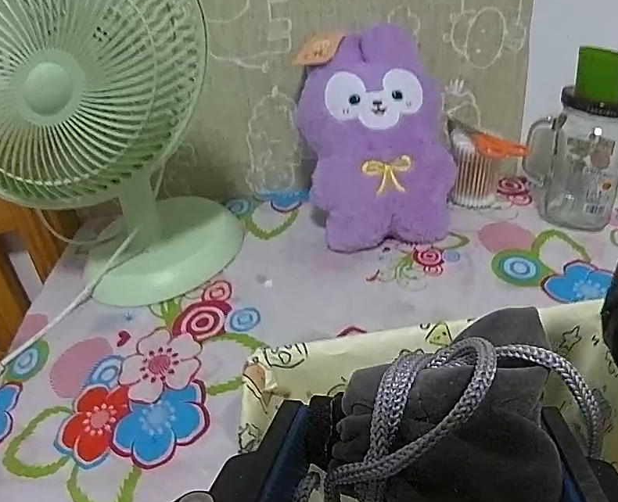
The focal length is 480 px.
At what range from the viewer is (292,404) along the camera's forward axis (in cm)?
11.1

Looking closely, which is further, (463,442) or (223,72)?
(223,72)

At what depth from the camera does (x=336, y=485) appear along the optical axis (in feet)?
0.310

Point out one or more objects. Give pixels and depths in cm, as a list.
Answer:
- grey drawstring pouch [458,461]: 8.2 cm
- pale fabric bin [286,367]: 21.1 cm

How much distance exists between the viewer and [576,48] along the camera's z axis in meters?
0.462

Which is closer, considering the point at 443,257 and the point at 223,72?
the point at 443,257

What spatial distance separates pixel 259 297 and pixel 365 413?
0.308 m

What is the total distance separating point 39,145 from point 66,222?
0.283 metres

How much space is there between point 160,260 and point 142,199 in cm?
5.9

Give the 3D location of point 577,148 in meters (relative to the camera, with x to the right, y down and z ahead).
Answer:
(0.248, -0.102, 0.396)

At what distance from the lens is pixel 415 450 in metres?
0.085

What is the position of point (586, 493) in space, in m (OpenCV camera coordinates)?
(0.047, 0.042, 0.066)

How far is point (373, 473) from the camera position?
0.088m

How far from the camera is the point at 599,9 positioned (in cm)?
43.3

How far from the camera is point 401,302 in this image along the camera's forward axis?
1.239 ft

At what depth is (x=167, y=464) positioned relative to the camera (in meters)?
0.275

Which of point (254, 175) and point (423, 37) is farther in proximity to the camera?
point (254, 175)

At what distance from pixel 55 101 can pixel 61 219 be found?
0.302 meters
